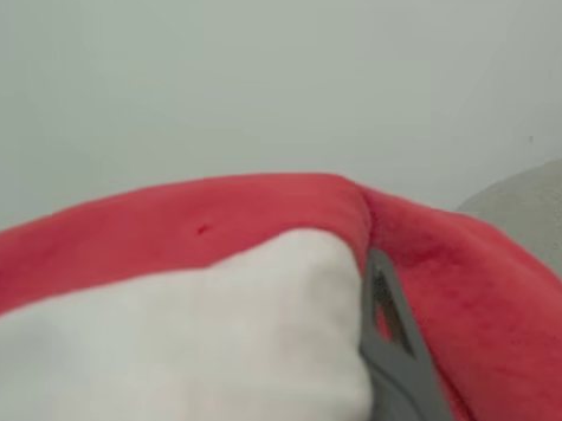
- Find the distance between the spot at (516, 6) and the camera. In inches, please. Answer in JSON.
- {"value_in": 25.1}
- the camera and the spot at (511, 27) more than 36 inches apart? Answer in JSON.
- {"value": false}
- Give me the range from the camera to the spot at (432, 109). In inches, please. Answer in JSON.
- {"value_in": 27.9}
